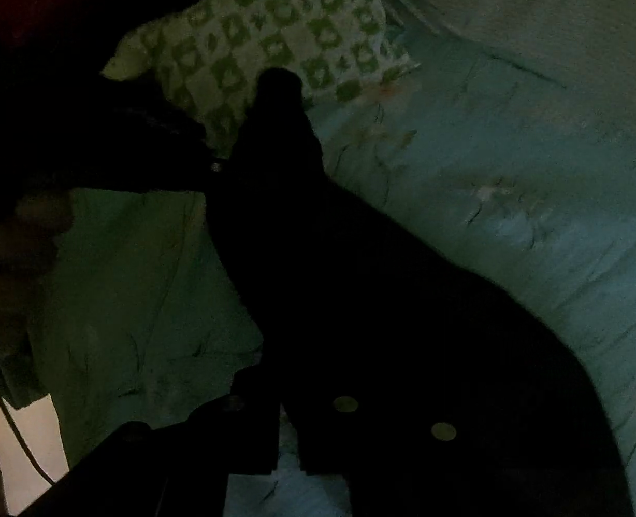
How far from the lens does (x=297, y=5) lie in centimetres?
29.9

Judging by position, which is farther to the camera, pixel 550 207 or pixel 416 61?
pixel 416 61

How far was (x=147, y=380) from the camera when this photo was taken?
178mm

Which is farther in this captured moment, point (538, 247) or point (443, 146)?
point (443, 146)

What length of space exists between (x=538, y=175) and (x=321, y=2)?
0.315 meters

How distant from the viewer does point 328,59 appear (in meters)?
0.335

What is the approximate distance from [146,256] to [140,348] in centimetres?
7.5

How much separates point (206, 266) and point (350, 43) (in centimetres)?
31.9

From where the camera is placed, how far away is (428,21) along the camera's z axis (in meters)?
0.381

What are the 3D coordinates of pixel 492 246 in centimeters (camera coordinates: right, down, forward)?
(13.0, -0.9, 21.2)

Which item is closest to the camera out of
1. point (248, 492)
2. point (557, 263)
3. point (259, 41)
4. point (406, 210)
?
point (248, 492)

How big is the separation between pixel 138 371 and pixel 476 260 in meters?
0.250

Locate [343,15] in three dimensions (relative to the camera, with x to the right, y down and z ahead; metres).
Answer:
(0.040, -0.303, 0.314)

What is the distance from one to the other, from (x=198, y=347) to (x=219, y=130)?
0.273 meters

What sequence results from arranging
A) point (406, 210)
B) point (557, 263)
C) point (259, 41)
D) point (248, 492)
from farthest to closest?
point (259, 41), point (406, 210), point (557, 263), point (248, 492)

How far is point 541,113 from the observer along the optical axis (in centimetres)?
25.0

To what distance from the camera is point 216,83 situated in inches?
12.68

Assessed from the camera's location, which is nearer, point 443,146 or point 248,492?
point 248,492

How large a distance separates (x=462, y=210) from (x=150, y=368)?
0.845 feet

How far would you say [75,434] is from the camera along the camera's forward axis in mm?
173

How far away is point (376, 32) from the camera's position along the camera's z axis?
0.332 meters

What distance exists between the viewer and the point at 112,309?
21.0cm

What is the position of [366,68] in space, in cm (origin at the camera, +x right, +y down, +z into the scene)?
(6.7, -24.0, 35.0)
